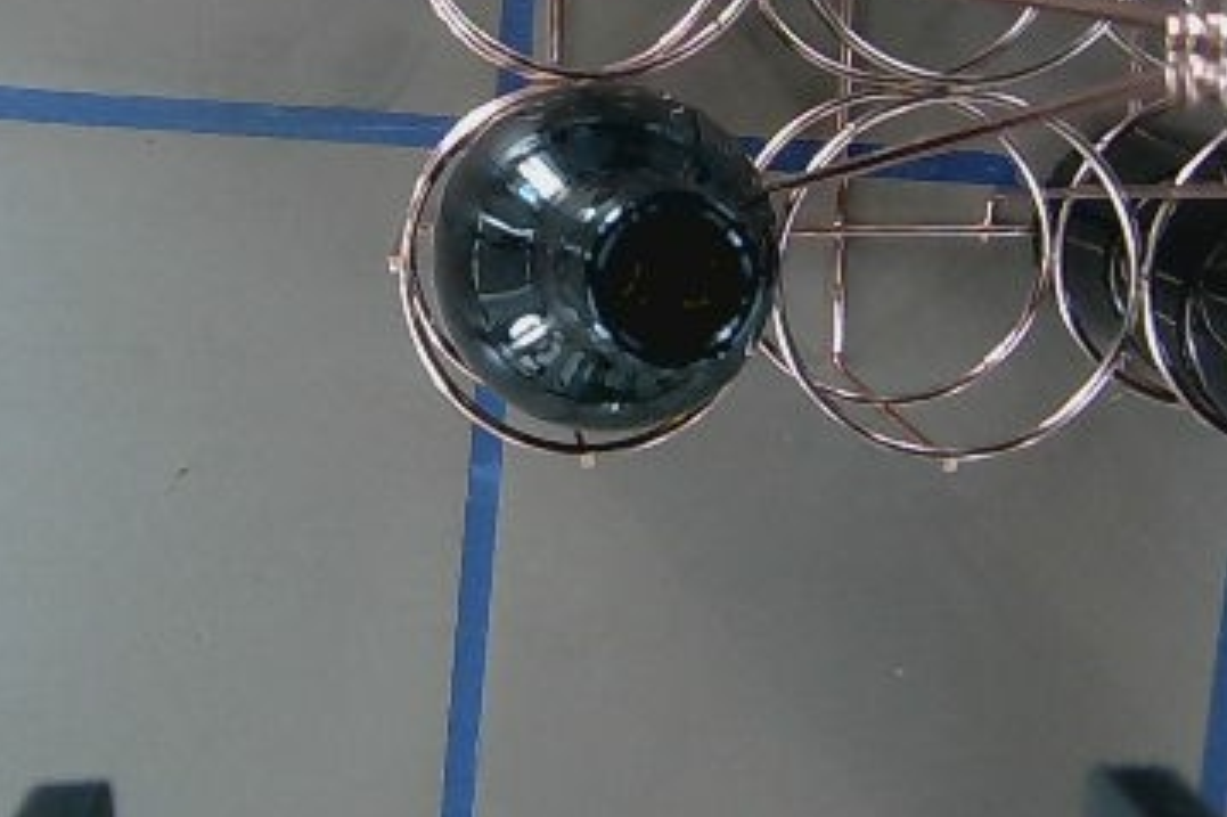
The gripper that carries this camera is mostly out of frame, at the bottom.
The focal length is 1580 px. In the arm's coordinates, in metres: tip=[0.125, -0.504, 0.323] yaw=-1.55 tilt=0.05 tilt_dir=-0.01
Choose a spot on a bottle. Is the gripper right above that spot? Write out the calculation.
Bottle: pixel (606, 223)
Spot straight below the gripper: (527, 436)
Offset right in the image ≈ 0.008 m
Offset up in the image ≈ 0.056 m
Image right, in the arm's axes = (cos(yaw), sin(yaw)) = (cos(-1.55), sin(-1.55)) = (0.021, -1.000)
Image up, in the arm's axes = (-sin(yaw), cos(yaw)) = (1.000, 0.021)
Move = offset right · image right + offset up · image up = 0.008 · (0.021, -1.000) + 0.056 · (1.000, 0.021) = (0.056, -0.007) m
Target = tip + move = (0.125, -0.504) + (0.056, -0.007) = (0.181, -0.511) m
Distance to move = √(0.056² + (-0.007)²) = 0.056 m
Lined up (within 0.02 m)? 0.056 ≥ 0.02, so no
